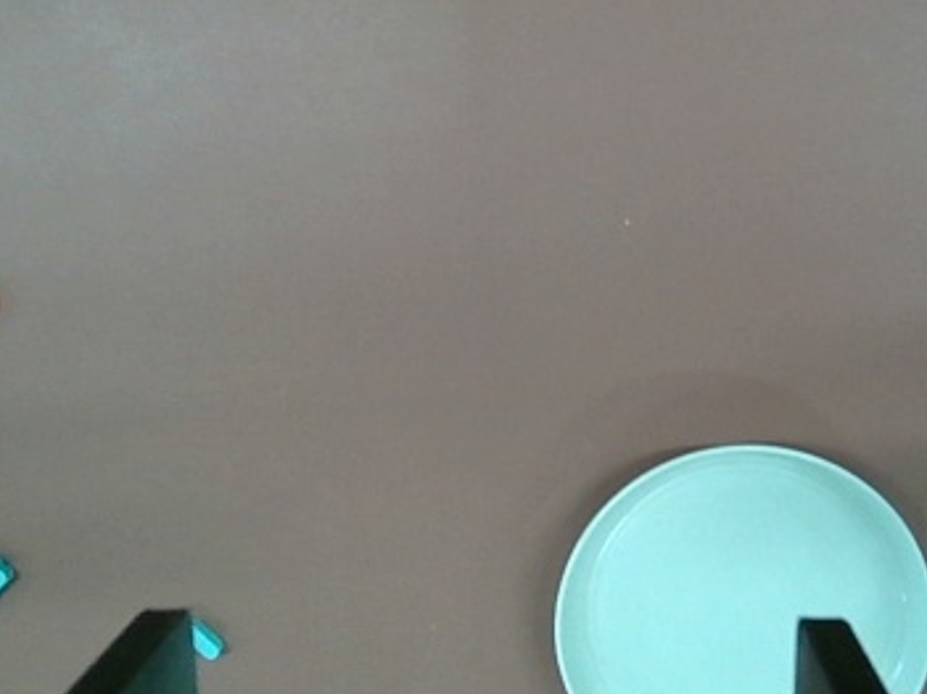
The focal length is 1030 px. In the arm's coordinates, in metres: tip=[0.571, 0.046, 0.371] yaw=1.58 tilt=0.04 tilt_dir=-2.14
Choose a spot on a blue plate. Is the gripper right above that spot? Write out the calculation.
Blue plate: at (732, 542)
Going straight down, the gripper lands at: (569, 315)
Error right in the picture ≈ 0.085 m
Error up in the picture ≈ -0.125 m
Picture right, in the arm's axes = (cos(yaw), sin(yaw)) = (cos(1.58), sin(1.58)) = (-0.009, 1.000)
Picture up, in the arm's axes = (-sin(yaw), cos(yaw)) = (-1.000, -0.009)
Move = error right * picture right + error up * picture up = 0.085 * (-0.009, 1.000) + (-0.125) * (-1.000, -0.009) = (0.124, 0.086) m
New position = tip + move = (0.571, 0.046) + (0.124, 0.086) = (0.695, 0.132) m
Length of the move = sqrt(0.124^2 + 0.086^2) = 0.151 m
Lined up (within 0.02 m)? 0.151 >= 0.02, so no
